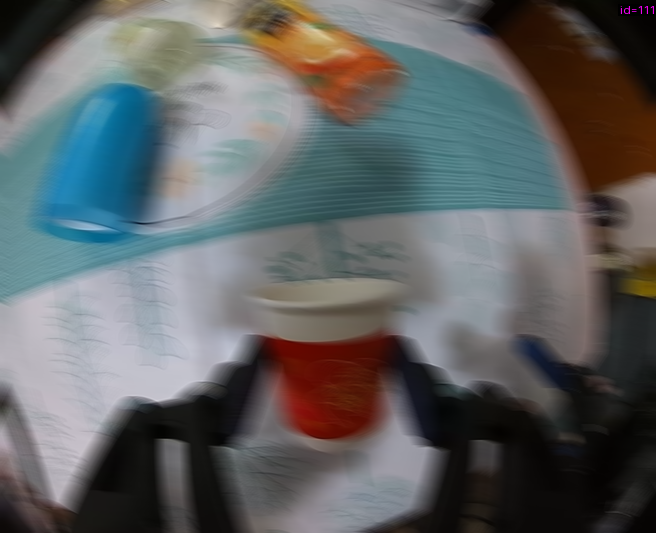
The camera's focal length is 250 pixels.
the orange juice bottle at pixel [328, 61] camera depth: 11.5 cm
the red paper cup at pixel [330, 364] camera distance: 8.9 cm
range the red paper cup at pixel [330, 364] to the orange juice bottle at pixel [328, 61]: 17.0 cm
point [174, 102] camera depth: 13.9 cm
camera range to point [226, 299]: 14.2 cm
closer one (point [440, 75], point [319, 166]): Point [319, 166]
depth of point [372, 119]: 17.4 cm
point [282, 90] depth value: 15.9 cm
